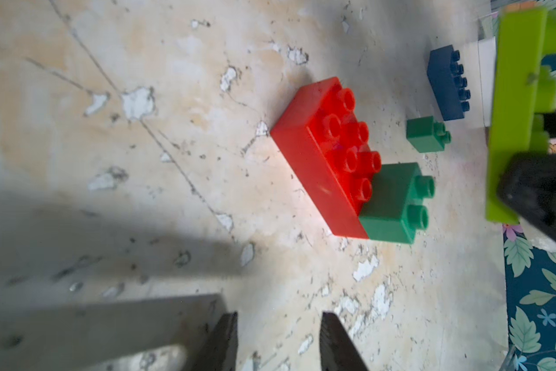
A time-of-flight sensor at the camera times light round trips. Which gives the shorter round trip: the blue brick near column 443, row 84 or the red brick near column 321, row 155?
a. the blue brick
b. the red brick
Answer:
b
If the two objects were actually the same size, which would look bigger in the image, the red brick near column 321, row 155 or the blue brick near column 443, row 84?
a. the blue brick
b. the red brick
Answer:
b
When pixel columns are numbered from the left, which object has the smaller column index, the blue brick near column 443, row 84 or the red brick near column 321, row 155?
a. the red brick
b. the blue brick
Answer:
a
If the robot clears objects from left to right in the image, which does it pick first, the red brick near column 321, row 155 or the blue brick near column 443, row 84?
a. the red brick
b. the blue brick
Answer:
a
